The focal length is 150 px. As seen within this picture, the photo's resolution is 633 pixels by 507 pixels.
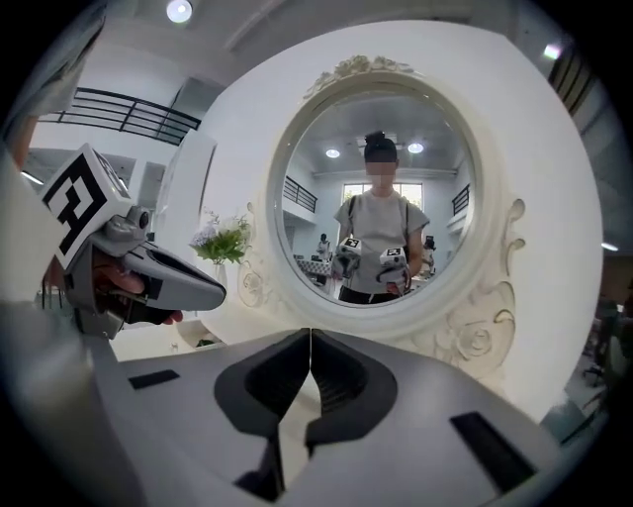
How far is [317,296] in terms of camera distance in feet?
1.03

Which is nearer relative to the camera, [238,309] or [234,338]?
[234,338]

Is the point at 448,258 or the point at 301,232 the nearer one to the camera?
the point at 448,258

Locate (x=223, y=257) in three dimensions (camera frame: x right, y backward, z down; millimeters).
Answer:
(-292, -443, 6)

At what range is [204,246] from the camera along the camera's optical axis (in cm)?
39.6

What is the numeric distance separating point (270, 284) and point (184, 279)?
0.888 ft

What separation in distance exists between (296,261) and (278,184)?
0.739ft

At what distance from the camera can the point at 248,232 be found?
42.4cm

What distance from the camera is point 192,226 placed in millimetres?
936

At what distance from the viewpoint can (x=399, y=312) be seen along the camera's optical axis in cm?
20.9

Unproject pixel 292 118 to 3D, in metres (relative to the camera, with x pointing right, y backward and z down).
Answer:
(-0.059, -0.333, -0.392)

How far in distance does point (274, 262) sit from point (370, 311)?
0.759ft

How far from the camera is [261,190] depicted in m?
0.38

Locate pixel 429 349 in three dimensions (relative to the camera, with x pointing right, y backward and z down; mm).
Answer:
(195, -187, 155)

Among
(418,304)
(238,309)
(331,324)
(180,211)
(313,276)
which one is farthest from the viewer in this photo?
(180,211)

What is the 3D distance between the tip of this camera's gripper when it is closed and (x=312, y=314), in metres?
0.20

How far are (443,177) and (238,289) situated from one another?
0.57 m

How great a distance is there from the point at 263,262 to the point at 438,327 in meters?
0.40

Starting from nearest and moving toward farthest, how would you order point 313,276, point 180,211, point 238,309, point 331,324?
point 331,324
point 313,276
point 238,309
point 180,211

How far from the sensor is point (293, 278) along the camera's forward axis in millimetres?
336

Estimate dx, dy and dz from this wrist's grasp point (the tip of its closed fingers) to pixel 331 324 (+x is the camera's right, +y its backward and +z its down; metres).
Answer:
(0.043, -0.161, 0.076)

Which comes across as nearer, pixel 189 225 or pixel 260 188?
pixel 260 188

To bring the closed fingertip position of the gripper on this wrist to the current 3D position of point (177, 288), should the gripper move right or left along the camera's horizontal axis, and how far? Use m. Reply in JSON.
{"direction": "left", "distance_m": 0.108}

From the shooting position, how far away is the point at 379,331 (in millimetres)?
221

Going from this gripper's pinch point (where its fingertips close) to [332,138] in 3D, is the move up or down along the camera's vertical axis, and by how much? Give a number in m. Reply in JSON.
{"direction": "up", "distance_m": 0.358}

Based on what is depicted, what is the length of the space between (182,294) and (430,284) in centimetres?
32.5

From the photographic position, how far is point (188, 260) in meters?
0.94
